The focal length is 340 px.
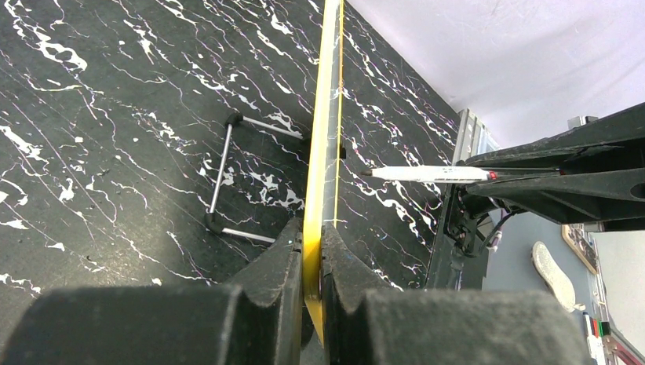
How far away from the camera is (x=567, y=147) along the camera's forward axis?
19.1 centimetres

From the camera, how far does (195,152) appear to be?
0.38 m

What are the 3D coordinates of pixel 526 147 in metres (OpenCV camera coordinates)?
(0.120, -0.021, 0.199)

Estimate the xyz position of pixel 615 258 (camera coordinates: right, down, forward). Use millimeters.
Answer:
(818, 212, 946)

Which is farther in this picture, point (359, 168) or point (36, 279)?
point (359, 168)

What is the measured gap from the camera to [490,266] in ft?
2.03

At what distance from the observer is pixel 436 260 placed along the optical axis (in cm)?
54.1

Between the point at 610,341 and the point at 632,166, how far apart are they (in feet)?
2.74

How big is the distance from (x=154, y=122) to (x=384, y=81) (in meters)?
0.45

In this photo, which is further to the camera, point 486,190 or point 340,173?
point 340,173

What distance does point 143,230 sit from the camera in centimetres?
31.4

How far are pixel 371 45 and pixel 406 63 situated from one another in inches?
4.17

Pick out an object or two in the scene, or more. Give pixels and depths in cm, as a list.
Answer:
- marker (429, 173): 20.0 cm

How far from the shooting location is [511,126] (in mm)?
816

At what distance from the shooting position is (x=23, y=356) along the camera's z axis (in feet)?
0.10

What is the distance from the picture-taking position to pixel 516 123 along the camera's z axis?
0.81 m

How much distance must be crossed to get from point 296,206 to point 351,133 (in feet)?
0.59

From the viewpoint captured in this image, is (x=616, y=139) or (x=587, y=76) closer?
(x=616, y=139)
